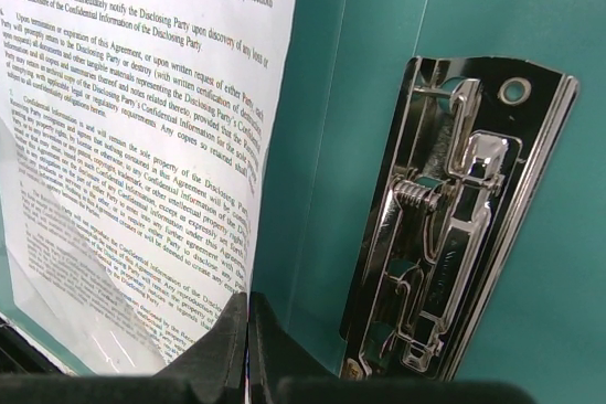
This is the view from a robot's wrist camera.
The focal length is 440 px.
- Hooking the paper located at (131,88) and towing it rightward across the picture would take it which way, away from the centre or toward the centre?
- Toward the centre.
- With the camera's rightward direction counted as positive, is the sideways correction the gripper needs to line up with the metal clip negative or positive?
- Positive.
- Which edge of the image, left or right, is the metal clip closer to than the gripper is?
- Right.
